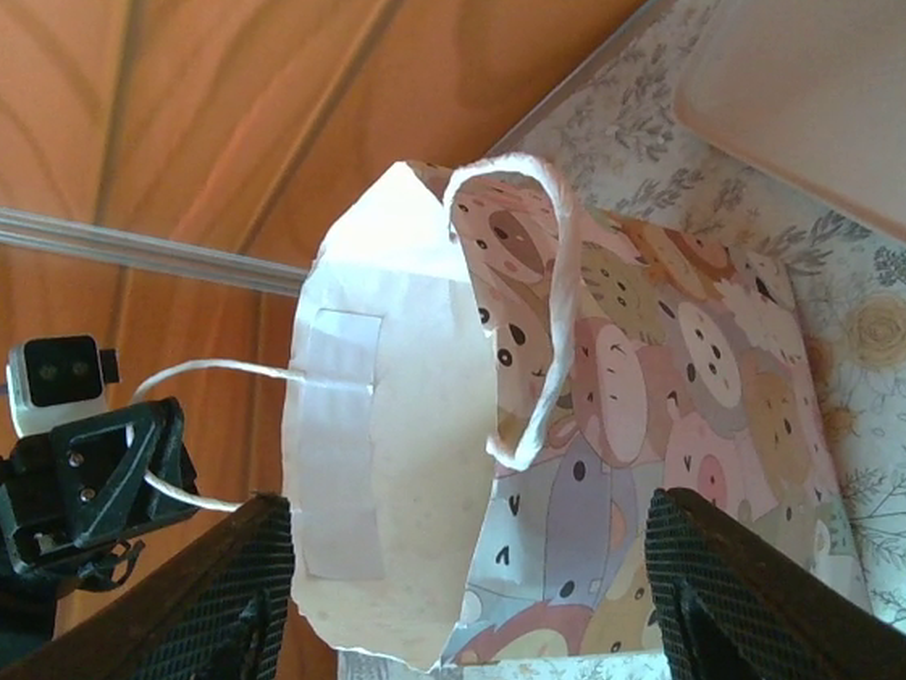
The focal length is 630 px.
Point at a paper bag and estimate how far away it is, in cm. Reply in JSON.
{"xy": [522, 360], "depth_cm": 18.9}
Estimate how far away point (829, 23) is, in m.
0.394
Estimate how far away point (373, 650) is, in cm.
21.6
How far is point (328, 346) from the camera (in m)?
0.353
